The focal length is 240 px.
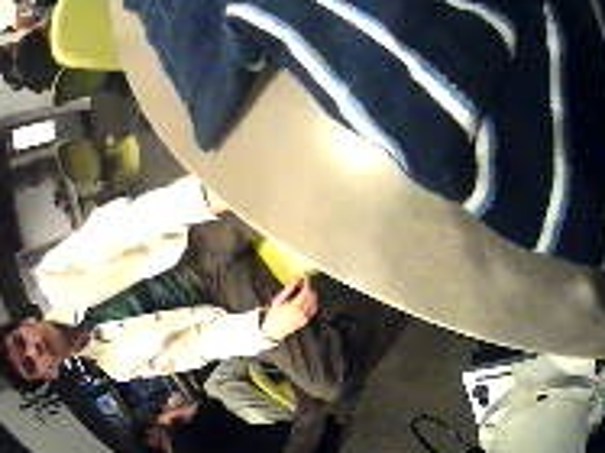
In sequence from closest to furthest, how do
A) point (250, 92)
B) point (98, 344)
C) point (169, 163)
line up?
1. point (250, 92)
2. point (98, 344)
3. point (169, 163)

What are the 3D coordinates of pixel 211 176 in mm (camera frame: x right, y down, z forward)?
(-67, -37, 171)

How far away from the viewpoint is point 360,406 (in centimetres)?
133.4

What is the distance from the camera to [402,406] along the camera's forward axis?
45.53 inches

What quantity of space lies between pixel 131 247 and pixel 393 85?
2.021ft

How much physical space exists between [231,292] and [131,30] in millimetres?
595

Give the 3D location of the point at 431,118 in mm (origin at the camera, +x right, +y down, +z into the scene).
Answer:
(42, -34, 68)

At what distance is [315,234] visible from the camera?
5.18 inches

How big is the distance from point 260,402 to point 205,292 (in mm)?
732

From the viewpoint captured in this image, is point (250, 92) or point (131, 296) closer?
point (250, 92)

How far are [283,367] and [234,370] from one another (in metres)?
0.776

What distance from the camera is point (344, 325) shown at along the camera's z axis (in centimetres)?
59.3

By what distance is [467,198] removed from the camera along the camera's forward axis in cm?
7.1

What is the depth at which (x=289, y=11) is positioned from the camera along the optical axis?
7.4cm

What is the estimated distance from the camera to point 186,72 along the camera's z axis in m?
0.135

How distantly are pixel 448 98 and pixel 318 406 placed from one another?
1.279m

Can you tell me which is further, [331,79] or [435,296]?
[435,296]

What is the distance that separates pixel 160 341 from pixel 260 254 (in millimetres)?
375

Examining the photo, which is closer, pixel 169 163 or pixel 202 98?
pixel 202 98

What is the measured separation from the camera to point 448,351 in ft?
3.078

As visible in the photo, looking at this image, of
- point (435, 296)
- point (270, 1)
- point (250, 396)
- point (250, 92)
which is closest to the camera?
point (270, 1)

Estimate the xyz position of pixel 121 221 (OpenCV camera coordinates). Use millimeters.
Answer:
(-399, -8, 452)

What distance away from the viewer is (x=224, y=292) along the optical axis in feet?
2.059
